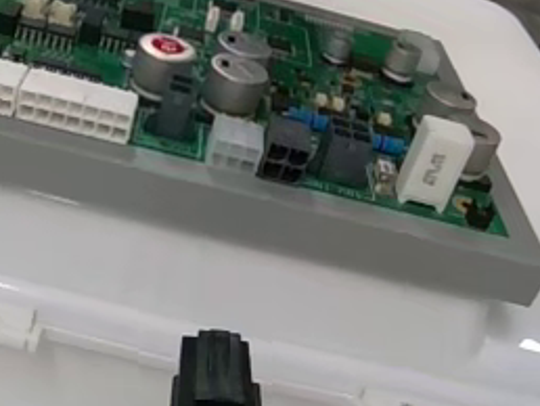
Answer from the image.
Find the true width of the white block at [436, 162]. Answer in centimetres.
1.6
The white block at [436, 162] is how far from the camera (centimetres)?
23.0
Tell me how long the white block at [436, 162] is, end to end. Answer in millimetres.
24
